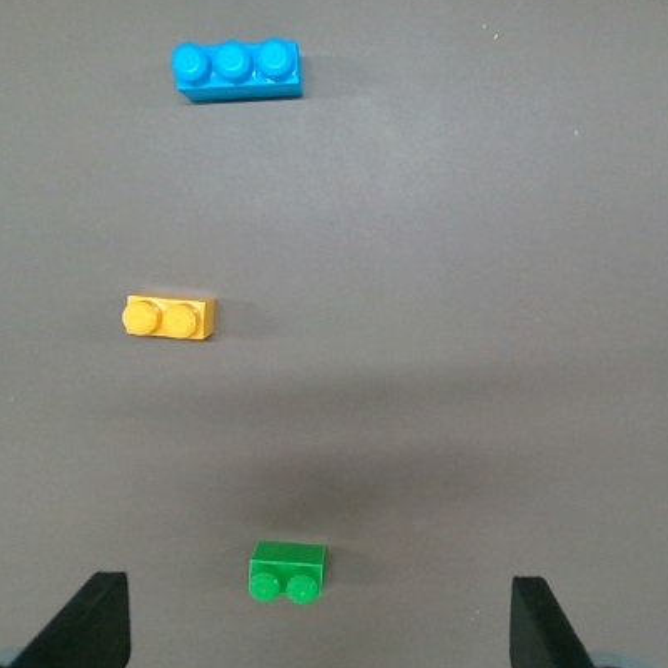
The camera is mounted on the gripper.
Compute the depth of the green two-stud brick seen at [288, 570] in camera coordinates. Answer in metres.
0.559 m

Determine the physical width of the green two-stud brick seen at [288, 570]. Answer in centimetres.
6.5 cm

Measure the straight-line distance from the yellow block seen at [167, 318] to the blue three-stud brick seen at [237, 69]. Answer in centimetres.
19.7 cm

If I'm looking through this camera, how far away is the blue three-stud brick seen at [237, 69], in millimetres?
481 mm

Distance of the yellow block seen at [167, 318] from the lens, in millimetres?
512 mm

